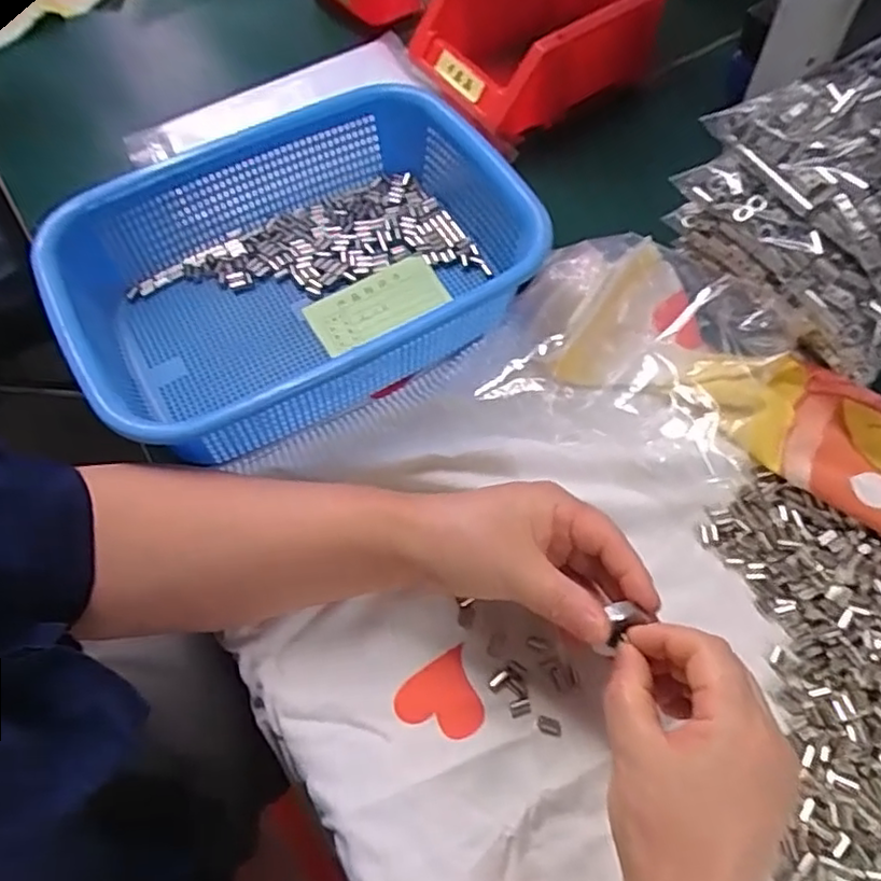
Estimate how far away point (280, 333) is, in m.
0.425
